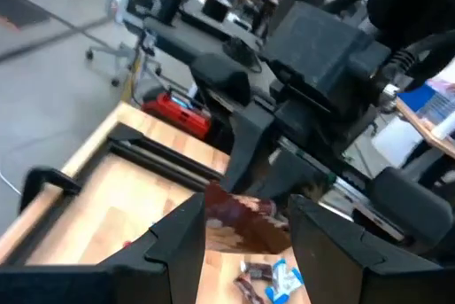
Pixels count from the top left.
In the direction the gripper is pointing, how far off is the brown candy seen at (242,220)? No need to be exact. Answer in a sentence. The forward distance from the fingertips along the approach axis to the brown candy seen at (242,220) is 1cm.
